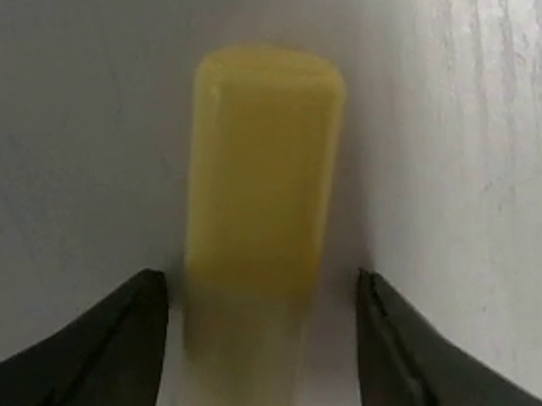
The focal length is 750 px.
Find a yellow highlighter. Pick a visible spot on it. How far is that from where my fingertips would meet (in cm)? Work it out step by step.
Where the fingertips would meet: pixel (259, 288), depth ~ 14.9 cm
Yellow highlighter: pixel (267, 102), depth ~ 11.9 cm
Forward = object depth - fingertip depth = 11.9 - 14.9 = -3.0 cm
Right of the fingertips ~ 0.2 cm
Down from the fingertips ~ -3.3 cm
Total distance = sqrt(forward**2 + right**2 + down**2) = sqrt((-3.0)**2 + 0.2**2 + (-3.3)**2) = 4.5 cm
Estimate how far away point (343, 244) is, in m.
0.145
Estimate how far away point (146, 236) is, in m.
0.145
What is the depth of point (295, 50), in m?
0.128
